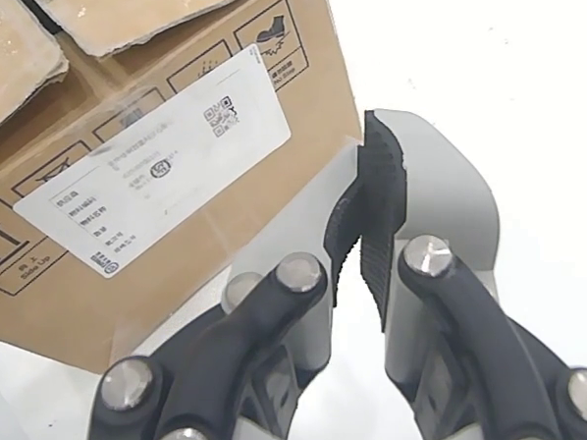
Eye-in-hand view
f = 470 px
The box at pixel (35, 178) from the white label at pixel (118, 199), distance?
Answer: 40 mm.
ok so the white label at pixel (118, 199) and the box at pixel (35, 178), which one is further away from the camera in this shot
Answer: The white label.
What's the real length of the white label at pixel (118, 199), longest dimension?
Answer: 127 mm.
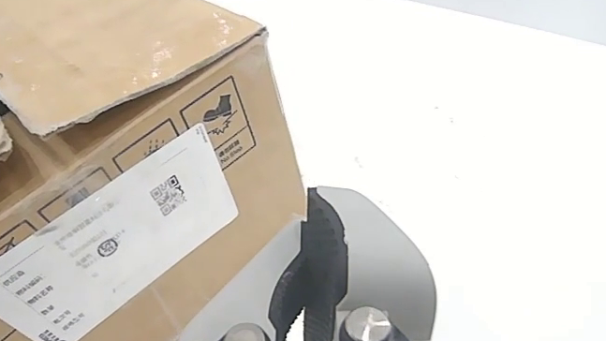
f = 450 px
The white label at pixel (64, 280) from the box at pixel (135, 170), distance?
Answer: 65 mm.
